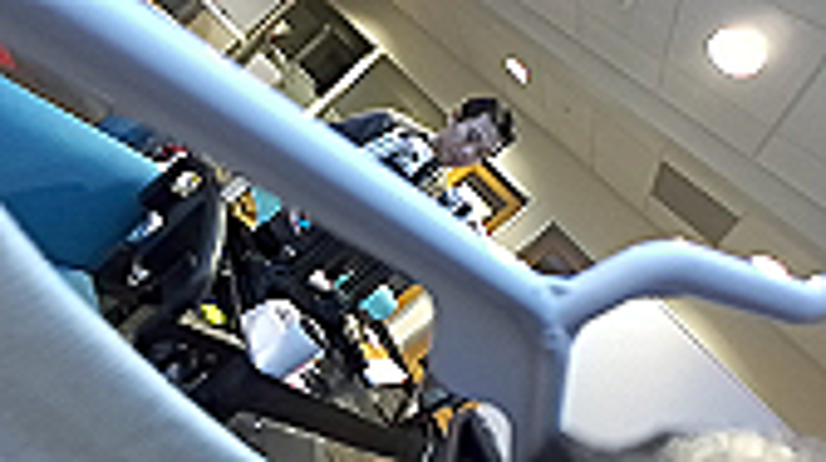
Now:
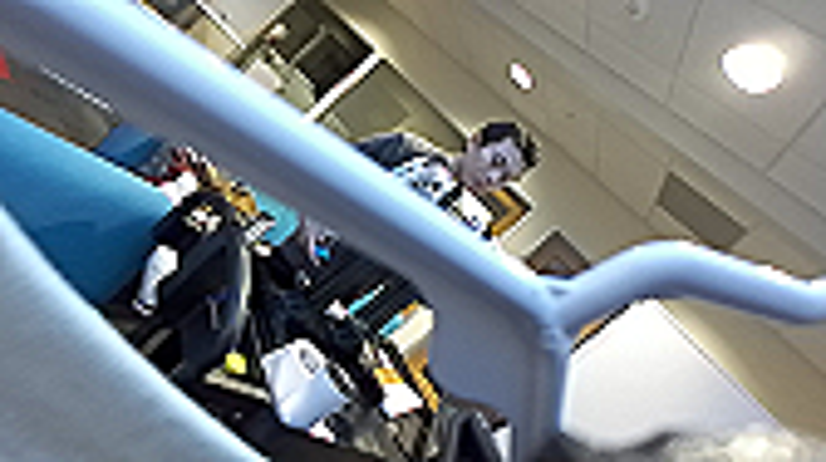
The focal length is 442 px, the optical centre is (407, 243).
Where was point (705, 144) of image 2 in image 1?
[700, 135]
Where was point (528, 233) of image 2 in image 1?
[526, 225]
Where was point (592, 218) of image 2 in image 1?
[588, 211]
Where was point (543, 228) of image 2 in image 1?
[540, 221]
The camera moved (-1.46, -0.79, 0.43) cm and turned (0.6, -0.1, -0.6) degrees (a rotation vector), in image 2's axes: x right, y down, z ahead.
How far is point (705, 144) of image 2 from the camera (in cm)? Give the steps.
In image 1: (700, 135)
Lens distortion: small
Corrected for the turn = (700, 135) rotated by (-0.6, 0.1, 0.6) degrees = (701, 143)
Shift in x = 701 - 705 = -4 px, too small to triangulate
Estimated depth ≈ 236.6 cm
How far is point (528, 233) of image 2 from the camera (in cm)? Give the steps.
In image 1: (526, 225)
Lens distortion: small
Corrected for the turn = (526, 225) rotated by (-0.6, 0.1, 0.6) degrees = (527, 231)
Shift in y = 231 - 233 = -2 px, too small to triangulate
Estimated depth ≈ 360.3 cm
